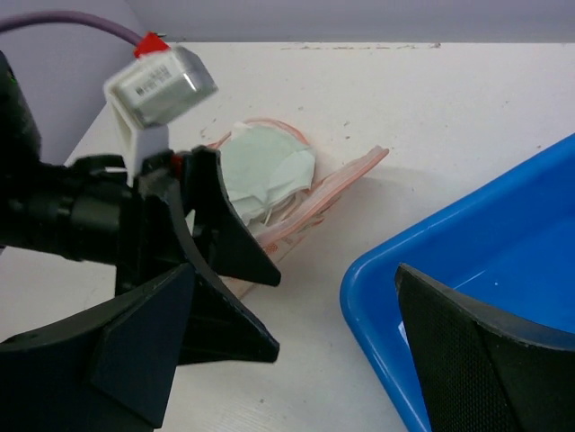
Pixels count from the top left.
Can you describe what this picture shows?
A black robot gripper reaches toward a soft-looking pink and pale green item on a pale surface, with a blue container on the right and dark gripper fingers in the foreground.

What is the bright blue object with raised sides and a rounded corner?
A blue plastic bin

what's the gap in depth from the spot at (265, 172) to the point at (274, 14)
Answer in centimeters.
Seen from the camera, the point at (274, 14) lies further off than the spot at (265, 172) by about 20.2 centimetres.

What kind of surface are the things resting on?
They are on a plain, off-white tabletop.

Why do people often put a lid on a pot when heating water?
A lid keeps heat in, so the water boils sooner.

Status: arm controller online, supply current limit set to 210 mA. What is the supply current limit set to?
210 mA

